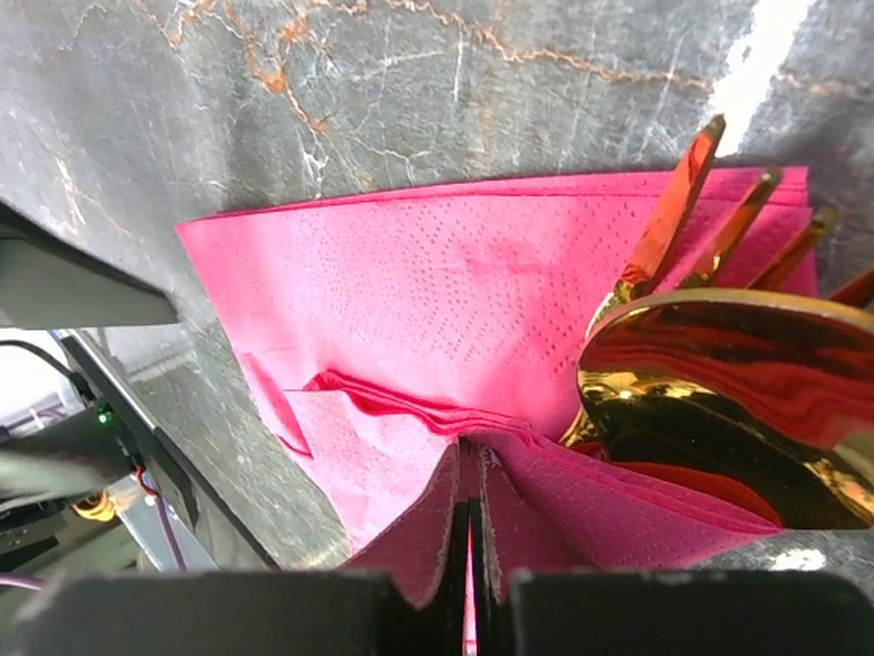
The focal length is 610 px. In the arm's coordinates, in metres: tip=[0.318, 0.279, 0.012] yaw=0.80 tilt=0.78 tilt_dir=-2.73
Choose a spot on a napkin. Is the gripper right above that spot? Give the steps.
Napkin: at (401, 323)
Where the gripper would land: (472, 460)
Error right in the image ≈ -0.022 m
Error up in the image ≈ 0.030 m
Image right, in the arm's axes = (cos(yaw), sin(yaw)) = (cos(0.80), sin(0.80)) = (0.697, 0.717)
Image up, in the arm's axes = (-sin(yaw), cos(yaw)) = (-0.717, 0.697)
Move = error right × image right + error up × image up = -0.022 × (0.697, 0.717) + 0.030 × (-0.717, 0.697) = (-0.037, 0.005) m
Target = tip + move = (0.318, 0.279) + (-0.037, 0.005) = (0.281, 0.284) m
Distance to move = √((-0.037)² + 0.005²) = 0.037 m
Lined up (within 0.02 m)? 0.037 ≥ 0.02, so no
